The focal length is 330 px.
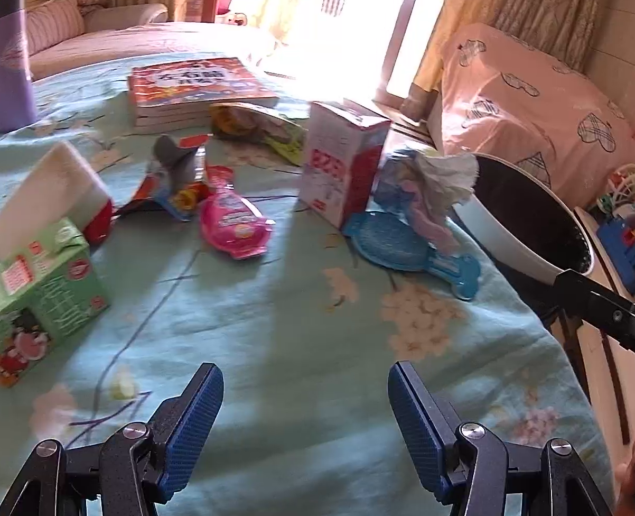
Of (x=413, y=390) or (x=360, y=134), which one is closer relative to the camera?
(x=413, y=390)

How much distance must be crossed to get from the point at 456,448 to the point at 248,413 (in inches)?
3.88

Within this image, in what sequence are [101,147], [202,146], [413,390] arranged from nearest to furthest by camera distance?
[413,390] < [202,146] < [101,147]

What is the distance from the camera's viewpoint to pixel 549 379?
0.576 ft

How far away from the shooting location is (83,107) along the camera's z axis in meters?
0.300

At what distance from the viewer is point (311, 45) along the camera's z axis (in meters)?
2.923

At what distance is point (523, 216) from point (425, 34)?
1.906 meters

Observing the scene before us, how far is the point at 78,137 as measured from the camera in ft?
0.838

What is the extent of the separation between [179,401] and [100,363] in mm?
82

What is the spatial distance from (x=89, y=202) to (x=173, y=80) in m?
0.260

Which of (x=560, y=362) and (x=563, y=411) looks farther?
(x=560, y=362)

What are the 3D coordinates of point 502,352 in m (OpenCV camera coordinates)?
(0.122, 0.059, 0.183)

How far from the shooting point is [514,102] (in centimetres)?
110.3

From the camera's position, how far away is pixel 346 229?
0.230 metres

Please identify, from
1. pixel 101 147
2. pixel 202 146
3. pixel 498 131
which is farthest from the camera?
pixel 498 131

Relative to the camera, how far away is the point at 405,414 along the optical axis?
3.57 inches

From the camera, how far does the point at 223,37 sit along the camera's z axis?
4.107ft

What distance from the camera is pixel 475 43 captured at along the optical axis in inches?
51.55

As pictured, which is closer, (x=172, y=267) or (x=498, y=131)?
(x=172, y=267)

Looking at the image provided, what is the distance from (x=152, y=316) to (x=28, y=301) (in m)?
0.070

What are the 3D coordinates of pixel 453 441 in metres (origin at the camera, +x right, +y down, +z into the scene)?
(0.035, 0.045, 0.067)

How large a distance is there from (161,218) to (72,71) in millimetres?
522

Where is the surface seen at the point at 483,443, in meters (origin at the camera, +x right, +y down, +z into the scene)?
(0.042, 0.045, 0.064)
